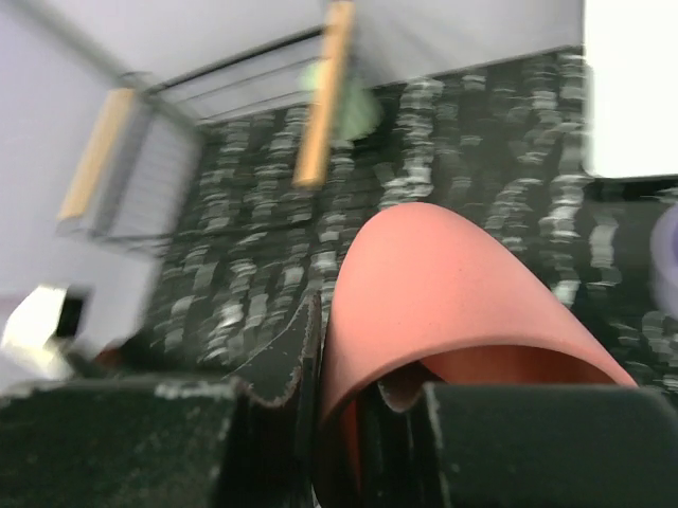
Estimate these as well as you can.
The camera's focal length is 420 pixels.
1. From where the camera stands, is the spot at <418, 144> or the pink cup at <445, 287> closer?
pink cup at <445, 287>
2. In terms of distance to the camera, which is greater: the spot at <533, 113> or the spot at <0, 358>?
spot at <0, 358>
3. Of the spot at <39, 326> and the spot at <632, 340>, which sits deeper in the scene?
spot at <632, 340>
4. Tell me how far into the scene the spot at <295, 240> sits, measured from the camera. Use mm. No need to be exact. Number only.
659
5. How far into the scene is the spot at <39, 107>, counting from the camera in mm? No need to be exact. Number only.
665
6. Please give distance of the pink cup at <445, 287> from the spot at <533, 113>. Use mm. No need to be exact. Number only.
534
